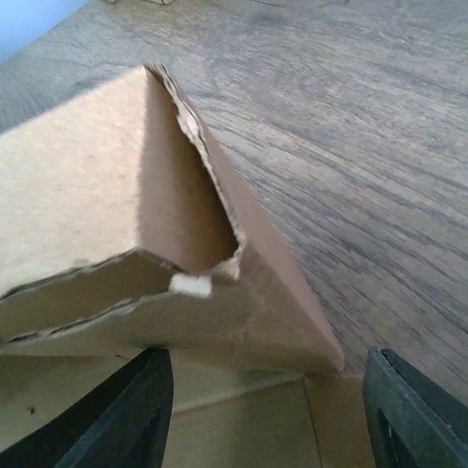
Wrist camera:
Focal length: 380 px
How far apart are the fingertips and the paper box located at (110, 236)? [m] Just the number.
=> 0.058
